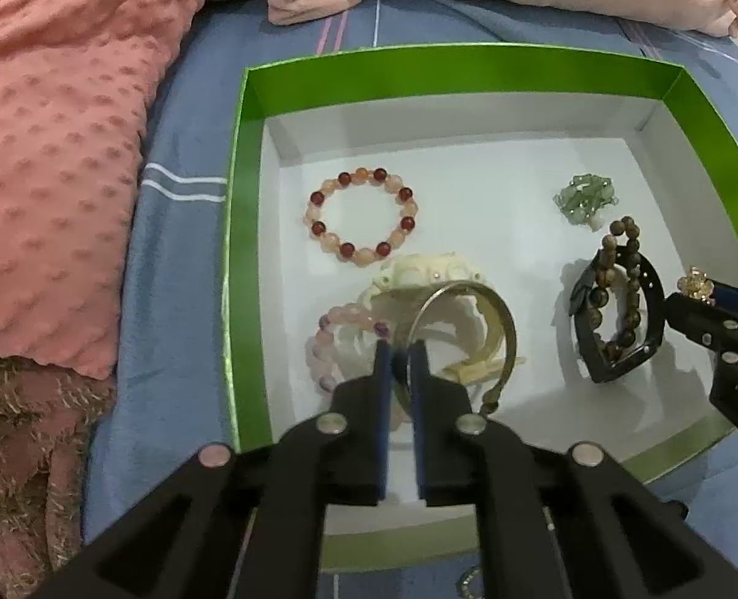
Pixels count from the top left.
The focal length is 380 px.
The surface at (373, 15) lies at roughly 26.4 centimeters from the camera.
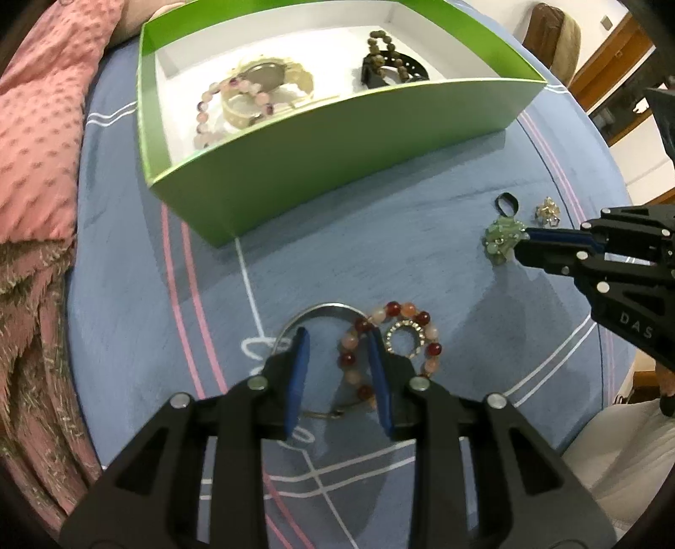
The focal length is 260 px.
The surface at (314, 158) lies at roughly 10.5 centimeters from the camera.
